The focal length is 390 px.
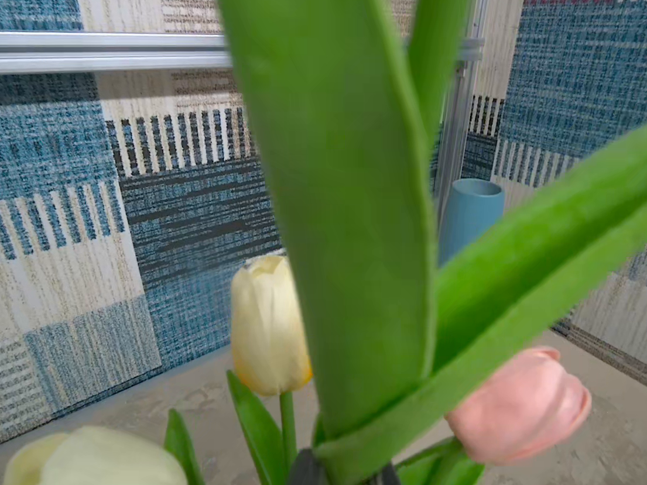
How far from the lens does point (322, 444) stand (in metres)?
0.083

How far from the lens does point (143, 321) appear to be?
1.757 ft

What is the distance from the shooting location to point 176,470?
113 millimetres

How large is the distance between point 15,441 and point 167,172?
342mm

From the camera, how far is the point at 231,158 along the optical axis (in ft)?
1.734

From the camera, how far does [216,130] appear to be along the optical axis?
503mm

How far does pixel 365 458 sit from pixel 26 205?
0.470m

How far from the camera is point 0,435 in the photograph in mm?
477

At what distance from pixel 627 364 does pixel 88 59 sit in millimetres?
793

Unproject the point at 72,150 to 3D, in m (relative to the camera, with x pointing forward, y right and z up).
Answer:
(0.425, -0.261, 0.090)

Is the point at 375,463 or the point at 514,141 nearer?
the point at 375,463

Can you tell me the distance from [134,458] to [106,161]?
414 mm

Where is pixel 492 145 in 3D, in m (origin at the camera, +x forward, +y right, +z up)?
(0.695, 0.304, 0.164)

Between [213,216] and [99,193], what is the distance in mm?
136

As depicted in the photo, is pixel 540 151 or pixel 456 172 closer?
pixel 540 151

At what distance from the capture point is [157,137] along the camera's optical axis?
18.42 inches

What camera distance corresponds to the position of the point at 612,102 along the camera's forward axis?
522mm

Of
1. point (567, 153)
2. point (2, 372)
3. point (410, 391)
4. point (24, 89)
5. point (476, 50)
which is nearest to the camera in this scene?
point (410, 391)

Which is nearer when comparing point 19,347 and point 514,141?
point 19,347

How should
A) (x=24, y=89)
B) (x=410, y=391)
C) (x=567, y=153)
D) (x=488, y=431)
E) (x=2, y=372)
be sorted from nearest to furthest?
(x=410, y=391), (x=488, y=431), (x=24, y=89), (x=2, y=372), (x=567, y=153)

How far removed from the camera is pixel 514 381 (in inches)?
4.89

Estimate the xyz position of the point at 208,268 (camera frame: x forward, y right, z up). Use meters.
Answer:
(0.565, -0.162, -0.034)

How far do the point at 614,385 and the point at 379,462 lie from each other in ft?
1.979
